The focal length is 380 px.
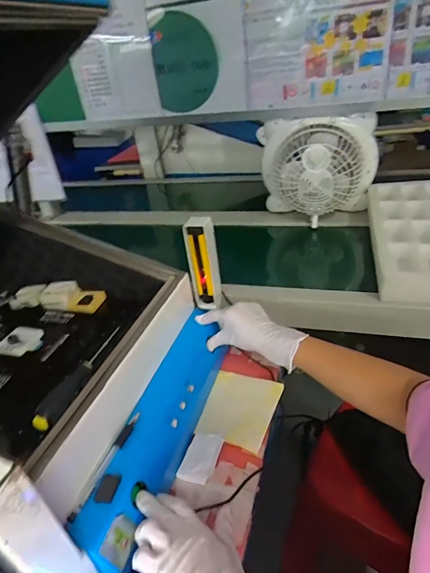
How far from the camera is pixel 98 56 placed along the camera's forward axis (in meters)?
0.838

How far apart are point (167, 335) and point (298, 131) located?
52.9 centimetres

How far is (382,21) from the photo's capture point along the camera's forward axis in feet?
2.208

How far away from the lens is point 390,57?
706 mm

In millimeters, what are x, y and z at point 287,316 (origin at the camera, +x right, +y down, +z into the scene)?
(129, 53, 668)

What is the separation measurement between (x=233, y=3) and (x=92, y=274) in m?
0.590

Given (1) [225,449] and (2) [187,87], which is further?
(2) [187,87]

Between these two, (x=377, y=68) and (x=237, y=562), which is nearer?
(x=237, y=562)

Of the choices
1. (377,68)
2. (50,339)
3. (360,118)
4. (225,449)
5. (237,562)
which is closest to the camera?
(237,562)

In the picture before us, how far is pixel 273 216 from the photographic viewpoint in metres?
0.969

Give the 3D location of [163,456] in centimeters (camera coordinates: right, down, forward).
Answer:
(-6.4, 20.9, 46.3)

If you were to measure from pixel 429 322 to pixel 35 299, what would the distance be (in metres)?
0.669

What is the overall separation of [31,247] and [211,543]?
547mm

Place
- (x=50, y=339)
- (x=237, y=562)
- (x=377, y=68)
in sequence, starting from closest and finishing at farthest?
(x=237, y=562)
(x=50, y=339)
(x=377, y=68)

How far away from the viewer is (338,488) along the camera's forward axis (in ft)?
2.253

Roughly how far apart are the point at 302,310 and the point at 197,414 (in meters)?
0.255

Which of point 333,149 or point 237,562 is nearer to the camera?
point 237,562

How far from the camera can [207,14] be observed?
2.589 feet

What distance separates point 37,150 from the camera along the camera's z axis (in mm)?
1024

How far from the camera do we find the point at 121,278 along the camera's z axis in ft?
2.141

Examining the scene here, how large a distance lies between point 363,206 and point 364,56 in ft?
1.048

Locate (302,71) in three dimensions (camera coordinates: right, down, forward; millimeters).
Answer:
(175, -432, 758)

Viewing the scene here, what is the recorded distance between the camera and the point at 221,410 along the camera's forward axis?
582 millimetres
